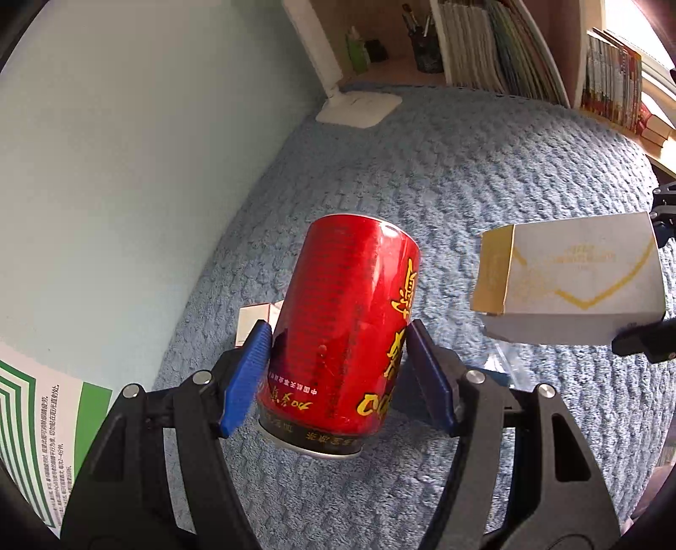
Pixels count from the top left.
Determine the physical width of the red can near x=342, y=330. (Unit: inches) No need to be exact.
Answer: 2 in
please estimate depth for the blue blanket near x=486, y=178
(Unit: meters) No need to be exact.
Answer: 0.28 m
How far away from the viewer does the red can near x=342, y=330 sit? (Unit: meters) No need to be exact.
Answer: 0.10 m
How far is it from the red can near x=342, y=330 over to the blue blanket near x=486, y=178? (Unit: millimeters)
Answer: 292 mm
